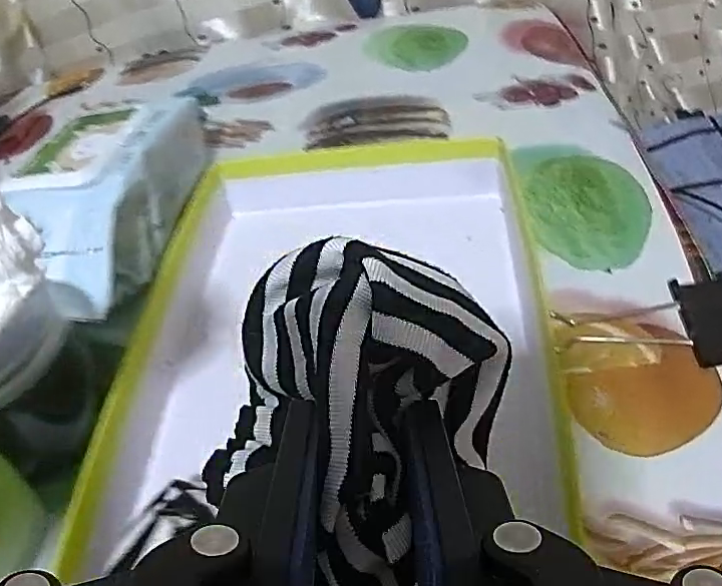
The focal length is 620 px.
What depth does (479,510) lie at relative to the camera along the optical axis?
0.089m

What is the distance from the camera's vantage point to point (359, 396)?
0.354 ft

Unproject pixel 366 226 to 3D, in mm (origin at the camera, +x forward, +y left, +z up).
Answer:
(306, -3, 33)

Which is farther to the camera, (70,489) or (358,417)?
(70,489)

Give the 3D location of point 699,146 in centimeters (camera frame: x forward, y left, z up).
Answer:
(56.0, -35.2, 14.8)

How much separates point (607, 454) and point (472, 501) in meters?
0.132

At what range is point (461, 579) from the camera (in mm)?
75

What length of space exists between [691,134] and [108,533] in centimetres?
63.4

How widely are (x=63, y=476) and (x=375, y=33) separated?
1.443 feet

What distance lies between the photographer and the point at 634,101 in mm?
595

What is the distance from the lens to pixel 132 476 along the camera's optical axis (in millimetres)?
209

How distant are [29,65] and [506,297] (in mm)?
624

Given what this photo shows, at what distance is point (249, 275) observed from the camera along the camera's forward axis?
0.960 ft

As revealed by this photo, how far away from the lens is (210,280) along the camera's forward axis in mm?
293

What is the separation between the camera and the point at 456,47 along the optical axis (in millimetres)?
459

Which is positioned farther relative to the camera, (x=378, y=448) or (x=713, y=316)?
(x=713, y=316)

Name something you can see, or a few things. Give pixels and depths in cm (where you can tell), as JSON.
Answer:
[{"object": "bundled black-and-white striped sock", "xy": [371, 336], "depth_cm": 11.2}, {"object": "green-rimmed tray", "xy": [536, 235]}]

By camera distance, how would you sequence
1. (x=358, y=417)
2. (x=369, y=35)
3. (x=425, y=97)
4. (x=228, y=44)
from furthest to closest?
(x=228, y=44), (x=369, y=35), (x=425, y=97), (x=358, y=417)
